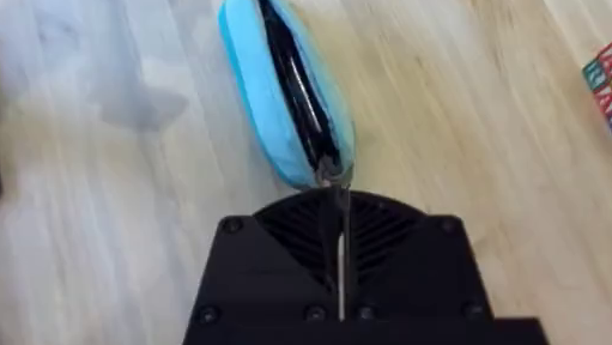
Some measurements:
From the look of it, the spot at pixel <191, 6> is 486mm from the camera.
Taking depth into account, the spot at pixel <380, 43> and the spot at pixel <586, 276> are 317mm apart.
In this image, the depth of the spot at pixel <569, 162> is roughly 442mm.
